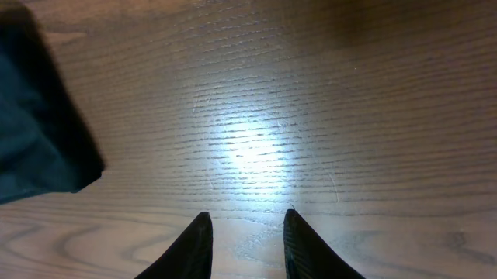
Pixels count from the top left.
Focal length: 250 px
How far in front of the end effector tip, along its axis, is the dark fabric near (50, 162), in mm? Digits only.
103

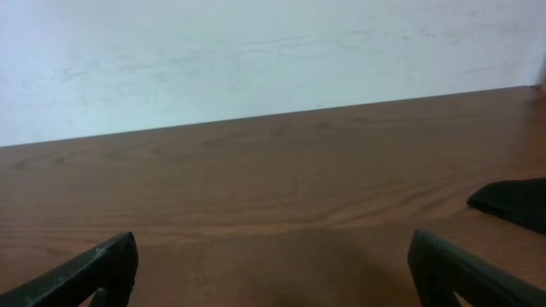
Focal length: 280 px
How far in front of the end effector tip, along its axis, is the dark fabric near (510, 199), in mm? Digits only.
189

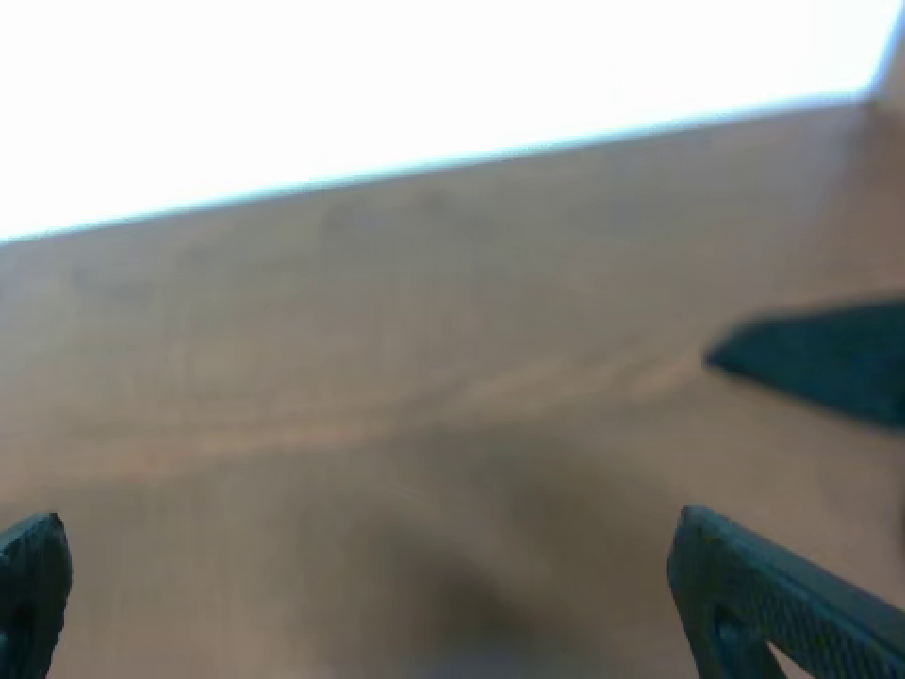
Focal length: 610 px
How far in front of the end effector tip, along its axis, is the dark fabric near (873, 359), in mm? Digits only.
242

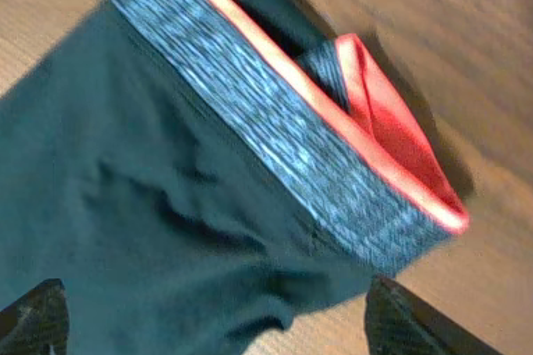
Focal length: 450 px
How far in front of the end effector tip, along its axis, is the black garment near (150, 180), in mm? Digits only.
145

